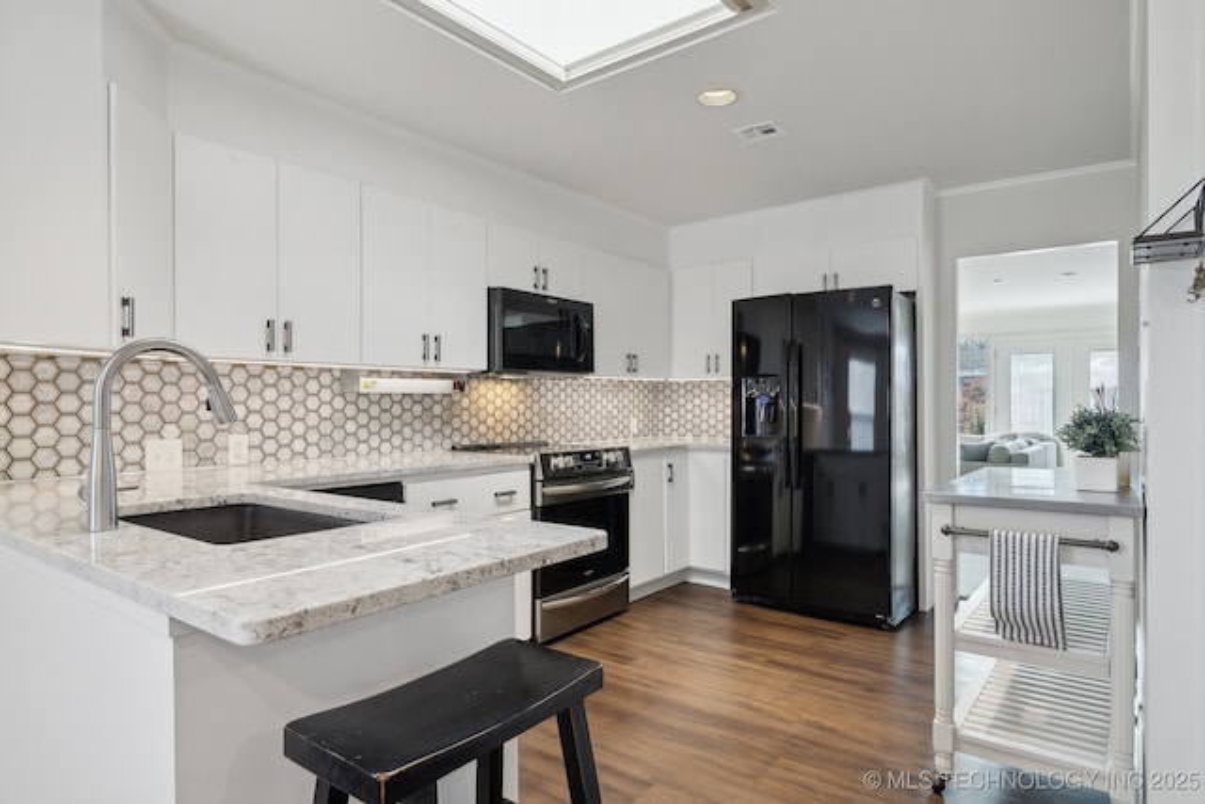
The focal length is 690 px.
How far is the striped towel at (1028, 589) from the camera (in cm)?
196.2
